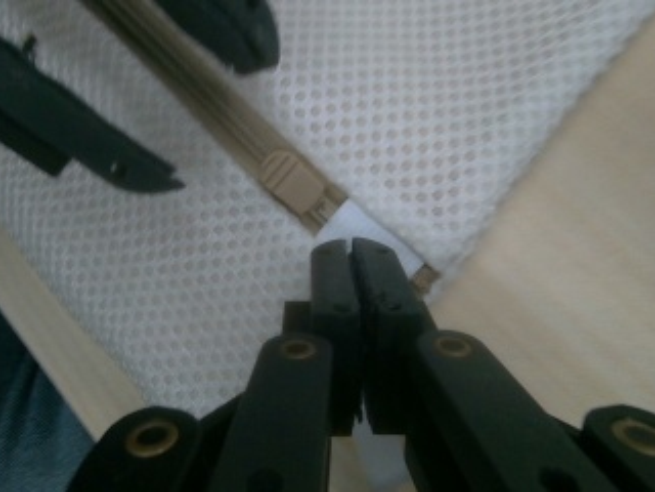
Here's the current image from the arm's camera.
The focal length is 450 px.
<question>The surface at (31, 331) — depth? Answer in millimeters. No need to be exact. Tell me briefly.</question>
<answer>The surface at (31, 331) sits 124 millimeters from the camera.</answer>
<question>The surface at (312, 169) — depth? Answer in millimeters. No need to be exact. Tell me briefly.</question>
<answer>The surface at (312, 169) sits 116 millimeters from the camera.</answer>
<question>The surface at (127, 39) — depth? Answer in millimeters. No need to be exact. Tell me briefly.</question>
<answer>The surface at (127, 39) sits 127 millimeters from the camera.</answer>
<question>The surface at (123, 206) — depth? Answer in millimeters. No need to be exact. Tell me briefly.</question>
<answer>The surface at (123, 206) sits 119 millimeters from the camera.</answer>
